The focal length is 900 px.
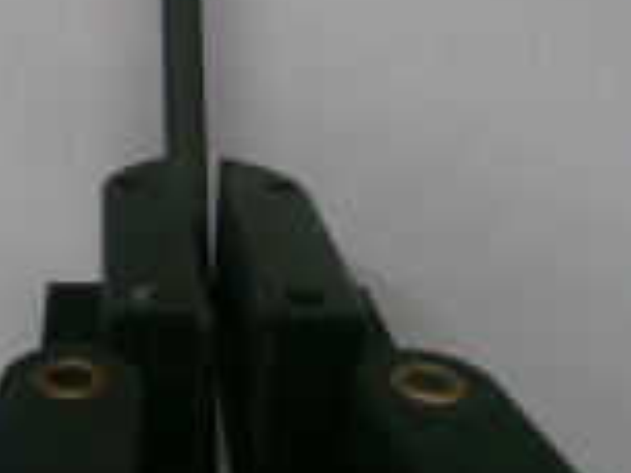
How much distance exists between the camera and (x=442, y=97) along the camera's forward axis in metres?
0.142

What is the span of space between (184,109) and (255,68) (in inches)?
1.06

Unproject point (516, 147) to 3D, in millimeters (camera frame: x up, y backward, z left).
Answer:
(13, -139, -28)

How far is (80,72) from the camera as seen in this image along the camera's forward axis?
0.136 metres

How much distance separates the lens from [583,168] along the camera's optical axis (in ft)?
0.458

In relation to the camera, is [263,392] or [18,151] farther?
[18,151]

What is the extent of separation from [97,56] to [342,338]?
0.080m

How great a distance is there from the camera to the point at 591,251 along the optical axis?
134 mm

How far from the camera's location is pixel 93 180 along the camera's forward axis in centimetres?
12.9

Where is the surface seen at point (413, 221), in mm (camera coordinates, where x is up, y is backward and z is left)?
(2, -133, -13)

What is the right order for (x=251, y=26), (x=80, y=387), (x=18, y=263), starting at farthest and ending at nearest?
(x=251, y=26) → (x=18, y=263) → (x=80, y=387)

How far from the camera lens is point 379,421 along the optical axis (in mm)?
71

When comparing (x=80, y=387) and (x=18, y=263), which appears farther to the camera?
(x=18, y=263)

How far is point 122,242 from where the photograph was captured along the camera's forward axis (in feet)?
0.281

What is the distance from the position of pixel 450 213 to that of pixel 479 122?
0.052ft

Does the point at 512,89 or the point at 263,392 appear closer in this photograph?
the point at 263,392

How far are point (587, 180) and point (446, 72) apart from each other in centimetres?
2.5

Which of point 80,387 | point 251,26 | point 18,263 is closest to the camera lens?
point 80,387

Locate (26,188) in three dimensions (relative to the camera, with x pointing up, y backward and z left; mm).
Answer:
(7, -127, 42)

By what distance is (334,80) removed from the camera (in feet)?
0.461

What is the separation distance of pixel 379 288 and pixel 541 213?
26 millimetres

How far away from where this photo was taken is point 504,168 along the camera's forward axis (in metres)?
0.138

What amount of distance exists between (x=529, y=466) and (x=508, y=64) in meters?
0.090
